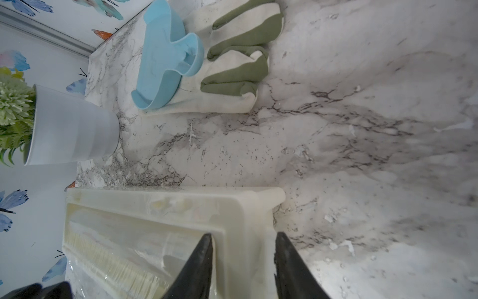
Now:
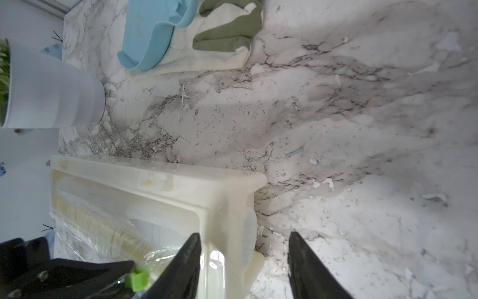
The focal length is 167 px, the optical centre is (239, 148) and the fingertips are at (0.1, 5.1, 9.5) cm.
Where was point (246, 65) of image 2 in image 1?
[253, 109]
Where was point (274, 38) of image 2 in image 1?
[281, 83]
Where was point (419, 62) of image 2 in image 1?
[447, 117]
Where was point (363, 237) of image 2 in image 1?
out of view
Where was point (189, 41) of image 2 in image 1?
[197, 84]
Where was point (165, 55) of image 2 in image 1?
[175, 95]
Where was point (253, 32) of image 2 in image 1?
[259, 78]
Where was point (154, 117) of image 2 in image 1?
[163, 153]
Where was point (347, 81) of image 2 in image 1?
[362, 132]
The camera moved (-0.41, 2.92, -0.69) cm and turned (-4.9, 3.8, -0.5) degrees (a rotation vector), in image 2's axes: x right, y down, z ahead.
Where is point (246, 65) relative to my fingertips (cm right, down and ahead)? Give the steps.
In image 1: (253, 109)
Lens distortion: small, but non-square pixels can throw off triangulation
Depth ≈ 17.7 cm
Right of the camera ≈ 0.7 cm
Down from the camera ≈ -8.2 cm
Offset = (right, down, depth) - fingertips = (0.7, -8.2, 17.7) - (0.1, 5.1, 9.5) = (0.6, -13.3, 8.2) cm
Between the fingers? no
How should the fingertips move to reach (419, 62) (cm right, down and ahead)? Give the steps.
In image 1: (447, 117)
Lens distortion: small, but non-square pixels can throw off triangulation
Depth ≈ 11.2 cm
Right of the camera ≈ 12.1 cm
Down from the camera ≈ -5.4 cm
Offset = (right, down, depth) - fingertips = (12.1, -5.4, 11.2) - (0.1, 5.1, 9.5) = (12.0, -10.5, 1.7) cm
Between the fingers? no
